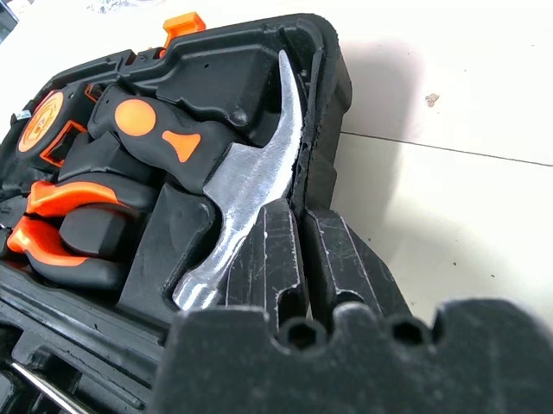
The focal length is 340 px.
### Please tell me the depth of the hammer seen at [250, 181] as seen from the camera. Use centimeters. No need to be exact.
12 cm

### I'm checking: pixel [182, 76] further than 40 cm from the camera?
no

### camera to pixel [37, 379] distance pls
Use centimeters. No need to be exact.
13 cm

